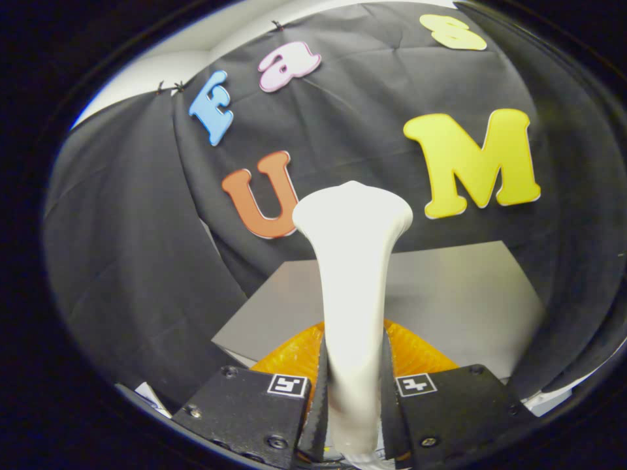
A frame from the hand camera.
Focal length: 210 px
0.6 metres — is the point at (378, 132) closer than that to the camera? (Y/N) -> Y
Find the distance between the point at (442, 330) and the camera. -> 0.196 metres
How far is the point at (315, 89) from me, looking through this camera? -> 0.430 metres
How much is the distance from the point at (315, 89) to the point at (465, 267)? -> 0.600 metres
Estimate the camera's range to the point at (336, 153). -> 0.503 metres
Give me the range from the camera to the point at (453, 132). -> 0.365 metres
